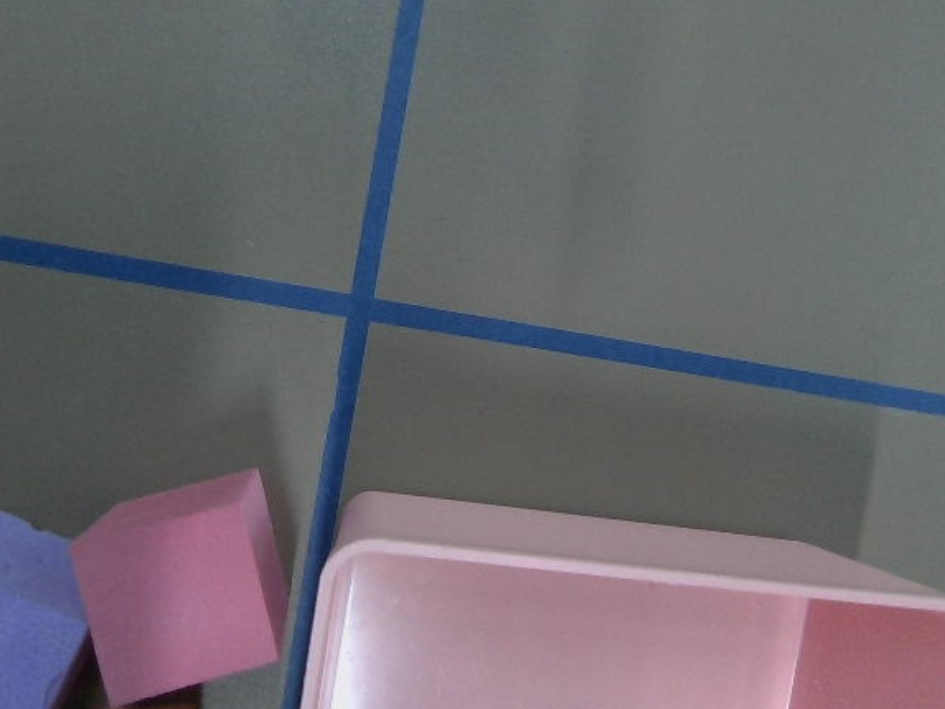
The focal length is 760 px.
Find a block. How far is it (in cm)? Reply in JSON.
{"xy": [180, 577], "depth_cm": 26.4}
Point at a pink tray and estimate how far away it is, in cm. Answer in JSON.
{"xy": [477, 624], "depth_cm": 34.0}
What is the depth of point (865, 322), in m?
0.359
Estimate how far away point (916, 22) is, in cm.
35.2
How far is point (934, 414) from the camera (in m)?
0.367
